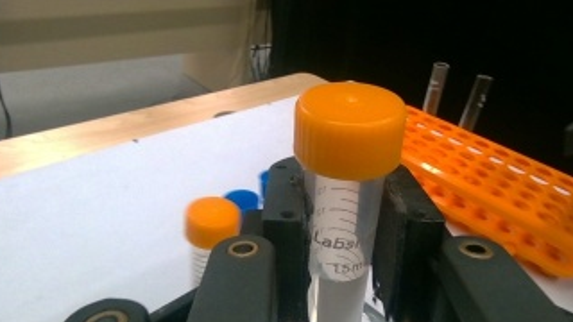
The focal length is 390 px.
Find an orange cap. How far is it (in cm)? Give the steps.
Pixel: (350, 113)
Edge pixels: (296, 128), (402, 134)
Apparent size = √((402 − 296)² + (134 − 128)²) = 106 px
Real size ≈ 2.2 cm
Depth = focal length × real size ÷ apparent size = 390 × 2.2 ÷ 106 = 8.1 cm
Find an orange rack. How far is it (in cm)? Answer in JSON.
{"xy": [500, 194], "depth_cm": 35.5}
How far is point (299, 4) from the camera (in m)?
1.393
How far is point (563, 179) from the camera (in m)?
0.388
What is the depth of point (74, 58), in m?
1.432
